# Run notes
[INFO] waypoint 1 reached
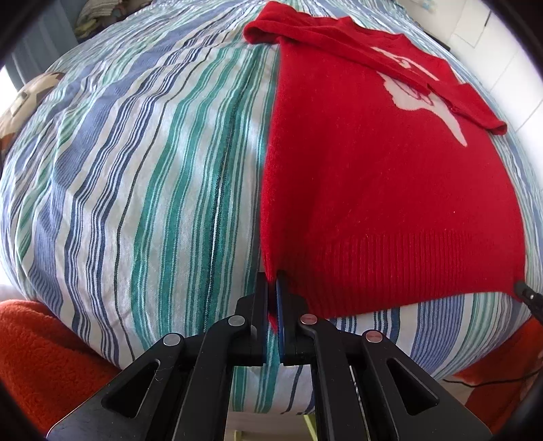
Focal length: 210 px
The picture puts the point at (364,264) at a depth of 110mm.
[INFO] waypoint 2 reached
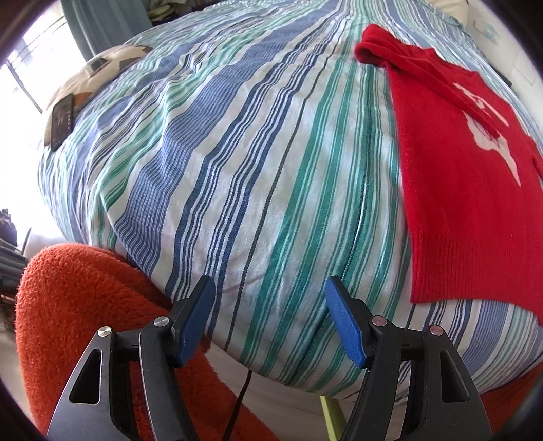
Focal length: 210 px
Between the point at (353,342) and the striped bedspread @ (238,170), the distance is 136mm.
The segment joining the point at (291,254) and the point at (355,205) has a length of 55mm.
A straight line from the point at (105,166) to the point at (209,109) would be 135mm long.
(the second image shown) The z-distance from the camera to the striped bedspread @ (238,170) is 155mm.
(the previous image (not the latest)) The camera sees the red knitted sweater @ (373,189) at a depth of 121mm.
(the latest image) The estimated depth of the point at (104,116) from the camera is 230mm.
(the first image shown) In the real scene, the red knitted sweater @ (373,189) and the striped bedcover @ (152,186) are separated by 142mm, point to point.
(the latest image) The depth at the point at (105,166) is 176mm.
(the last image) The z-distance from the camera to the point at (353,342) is 70mm.
